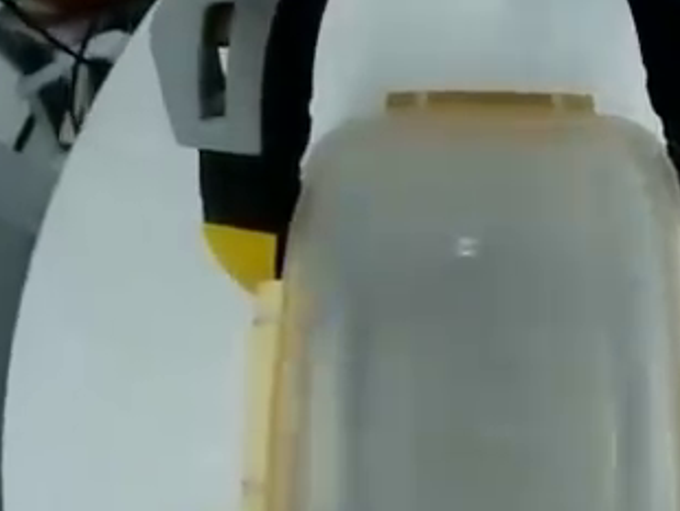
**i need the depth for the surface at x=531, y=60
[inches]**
8.8 in.

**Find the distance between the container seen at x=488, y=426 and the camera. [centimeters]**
13.0 cm.

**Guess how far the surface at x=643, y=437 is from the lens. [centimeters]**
11.0 cm.

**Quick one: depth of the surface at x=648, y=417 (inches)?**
4.4 in.

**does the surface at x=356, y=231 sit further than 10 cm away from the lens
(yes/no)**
Yes.

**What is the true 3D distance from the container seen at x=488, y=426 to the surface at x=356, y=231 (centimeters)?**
7.7 cm.

